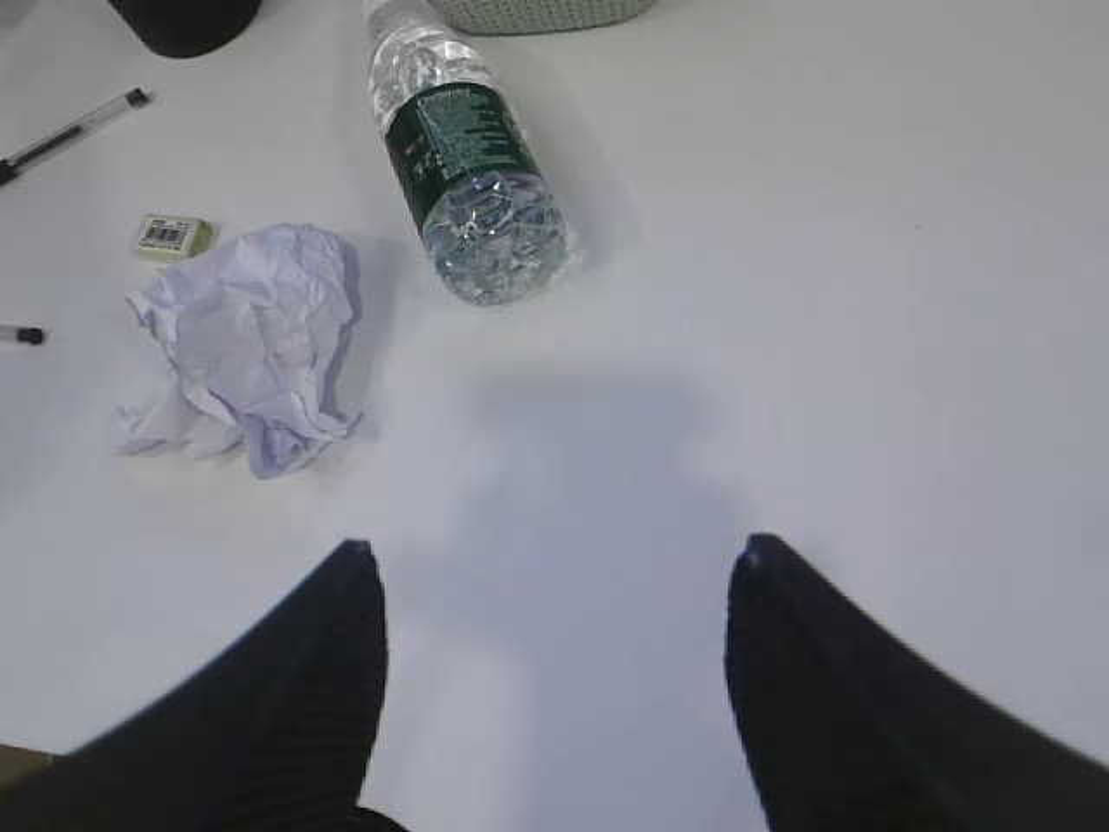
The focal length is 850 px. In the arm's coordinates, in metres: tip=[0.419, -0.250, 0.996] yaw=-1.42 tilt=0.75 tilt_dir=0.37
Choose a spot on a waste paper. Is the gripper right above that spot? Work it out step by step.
Waste paper: pixel (250, 347)
Where the gripper would land: (656, 617)
Gap right in the image ≈ -0.156 m
Gap up in the image ≈ 0.107 m
Image right, in the arm's axes = (cos(yaw), sin(yaw)) = (cos(-1.42), sin(-1.42)) = (0.150, -0.989)
Image up, in the arm's axes = (-sin(yaw), cos(yaw)) = (0.989, 0.150)
Move = gap right × image right + gap up × image up = -0.156 × (0.150, -0.989) + 0.107 × (0.989, 0.150) = (0.082, 0.170) m
Goal = tip + move = (0.419, -0.250) + (0.082, 0.170) = (0.501, -0.080) m
Length of the move = √(0.082² + 0.170²) = 0.189 m
Lined up (within 0.02 m)? 0.189 ≥ 0.02, so no
